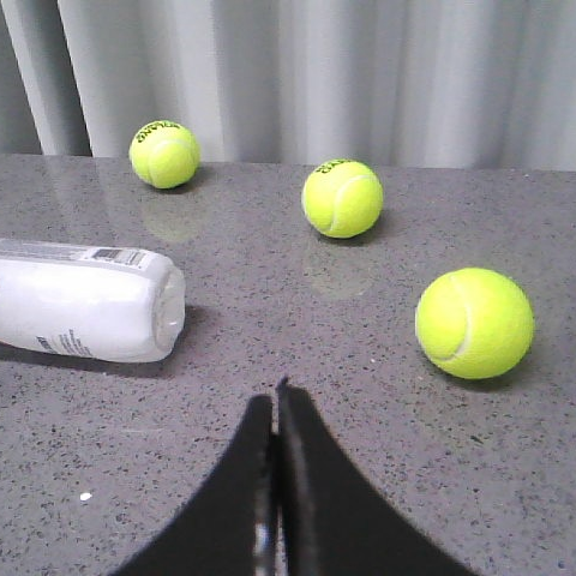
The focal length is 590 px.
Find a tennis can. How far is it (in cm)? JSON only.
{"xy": [45, 298], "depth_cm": 36.2}
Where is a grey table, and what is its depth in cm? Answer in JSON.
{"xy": [561, 480], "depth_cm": 30.6}
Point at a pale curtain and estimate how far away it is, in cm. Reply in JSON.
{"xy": [369, 72], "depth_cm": 61.3}
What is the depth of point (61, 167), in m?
0.675
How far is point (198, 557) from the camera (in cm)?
6.4
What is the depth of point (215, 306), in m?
0.443
